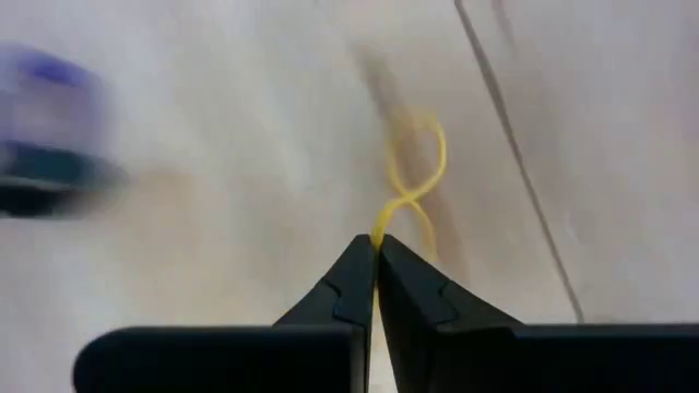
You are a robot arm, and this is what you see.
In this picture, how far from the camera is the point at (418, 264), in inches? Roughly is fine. 3 in.
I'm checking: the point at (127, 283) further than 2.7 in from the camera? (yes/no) Yes.
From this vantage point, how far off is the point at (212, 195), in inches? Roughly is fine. 6 in.
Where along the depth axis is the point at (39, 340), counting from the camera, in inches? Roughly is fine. 7 in.
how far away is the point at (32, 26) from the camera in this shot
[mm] 158 mm.
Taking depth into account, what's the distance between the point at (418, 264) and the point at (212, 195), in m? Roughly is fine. 0.10 m.
